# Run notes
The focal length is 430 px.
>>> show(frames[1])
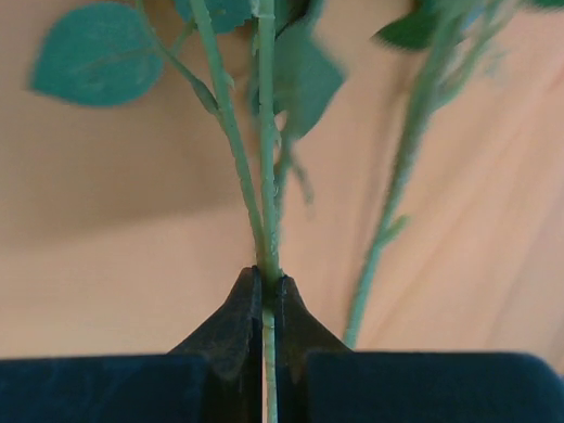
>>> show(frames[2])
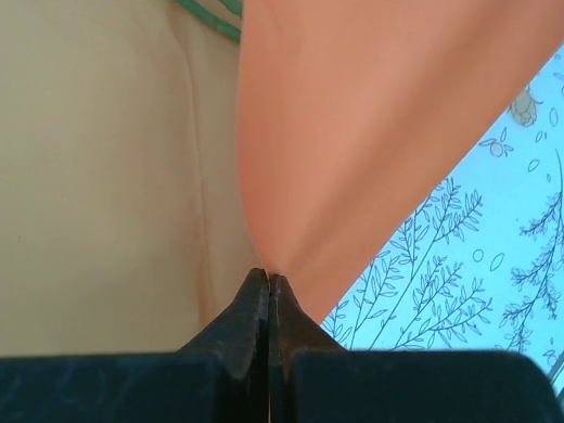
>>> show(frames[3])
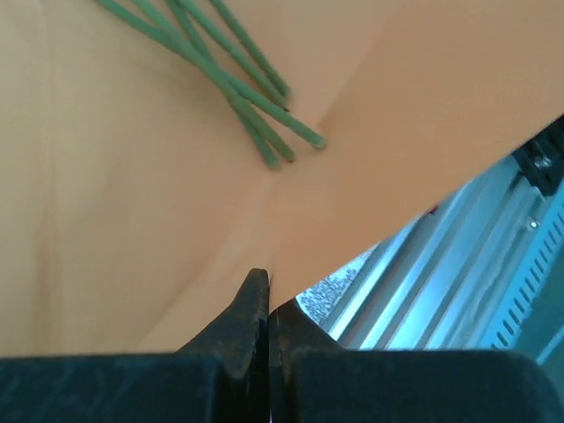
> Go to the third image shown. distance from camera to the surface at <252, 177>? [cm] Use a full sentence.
The image puts the surface at <252, 177> at a depth of 22.5 cm.
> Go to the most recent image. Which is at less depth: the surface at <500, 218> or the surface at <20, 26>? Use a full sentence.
Checking the surface at <500, 218> against the surface at <20, 26>, the one with less depth is the surface at <20, 26>.
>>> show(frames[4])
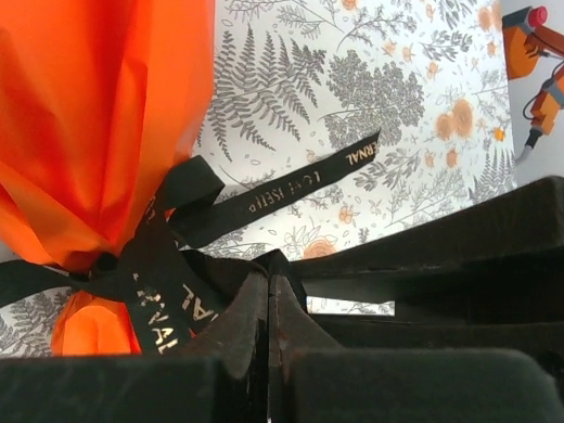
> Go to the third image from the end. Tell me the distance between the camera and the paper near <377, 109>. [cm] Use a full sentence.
The paper near <377, 109> lies at roughly 18.8 cm from the camera.
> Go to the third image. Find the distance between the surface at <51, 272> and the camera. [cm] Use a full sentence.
From the look of it, the surface at <51, 272> is 17.9 cm from the camera.
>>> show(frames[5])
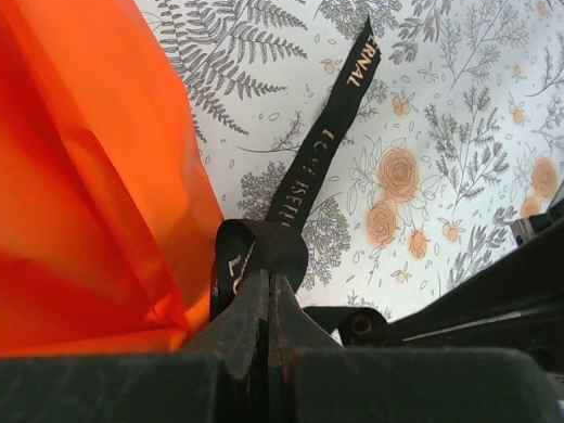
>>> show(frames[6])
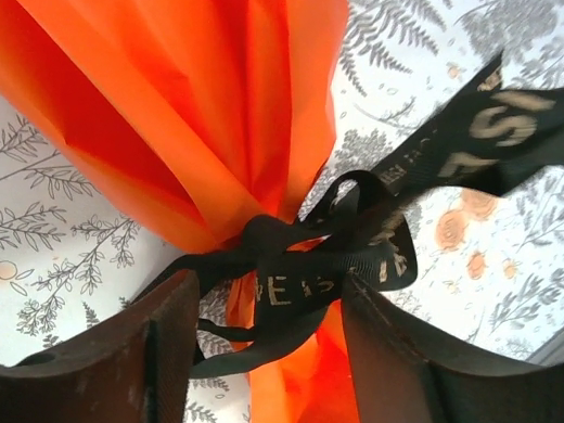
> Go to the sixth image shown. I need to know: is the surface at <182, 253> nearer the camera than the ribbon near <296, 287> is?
no
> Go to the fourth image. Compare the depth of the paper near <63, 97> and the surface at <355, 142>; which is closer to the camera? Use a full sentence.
From the camera's viewpoint, the closer of the paper near <63, 97> and the surface at <355, 142> is the paper near <63, 97>.
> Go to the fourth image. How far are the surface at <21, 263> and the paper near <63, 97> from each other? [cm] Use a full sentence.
The estimated distance from the paper near <63, 97> to the surface at <21, 263> is 10.6 cm.
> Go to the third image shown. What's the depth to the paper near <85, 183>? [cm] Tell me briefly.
The paper near <85, 183> sits 18.8 cm from the camera.
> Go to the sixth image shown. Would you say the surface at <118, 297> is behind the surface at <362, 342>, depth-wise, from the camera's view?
yes
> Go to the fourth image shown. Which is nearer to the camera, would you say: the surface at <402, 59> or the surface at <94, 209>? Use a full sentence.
Of the surface at <402, 59> and the surface at <94, 209>, the camera is closer to the surface at <94, 209>.
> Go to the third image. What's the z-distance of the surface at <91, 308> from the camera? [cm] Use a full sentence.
From the look of it, the surface at <91, 308> is 18.6 cm from the camera.
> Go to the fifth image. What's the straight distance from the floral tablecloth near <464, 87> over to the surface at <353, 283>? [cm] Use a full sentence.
The floral tablecloth near <464, 87> and the surface at <353, 283> sit about 19.7 cm from each other.
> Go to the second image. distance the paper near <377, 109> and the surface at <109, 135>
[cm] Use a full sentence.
The paper near <377, 109> and the surface at <109, 135> sit about 11.4 cm from each other.
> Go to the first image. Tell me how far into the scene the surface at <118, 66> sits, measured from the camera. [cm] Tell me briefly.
The depth of the surface at <118, 66> is 13.2 cm.
